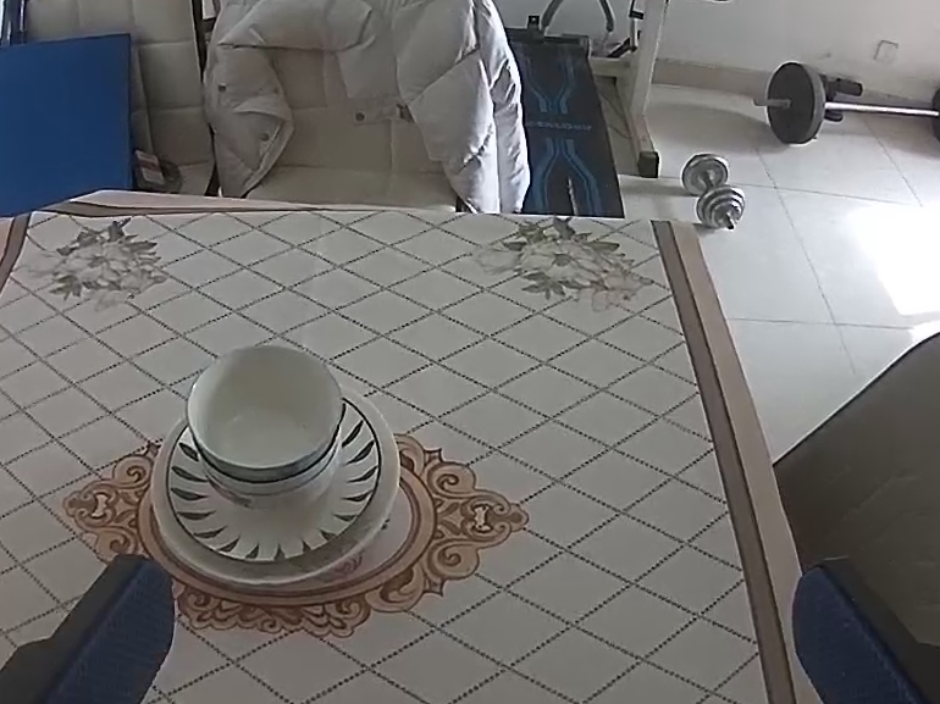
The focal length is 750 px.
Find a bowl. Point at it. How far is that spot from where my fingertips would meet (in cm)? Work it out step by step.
Where the fingertips would meet: at (485, 554), depth ~ 12.9 cm
Bowl: at (265, 413), depth ~ 54.2 cm
Ahead = object depth - fingertip depth = 54.2 - 12.9 = 41.3 cm
Right of the fingertips ~ -15.9 cm
Down from the fingertips ~ 1.2 cm
Total distance = sqrt(ahead**2 + right**2 + down**2) = sqrt(41.3**2 + (-15.9)**2 + 1.2**2) = 44.3 cm
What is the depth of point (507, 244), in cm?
85.1
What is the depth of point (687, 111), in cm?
247.1
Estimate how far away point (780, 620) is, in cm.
56.4
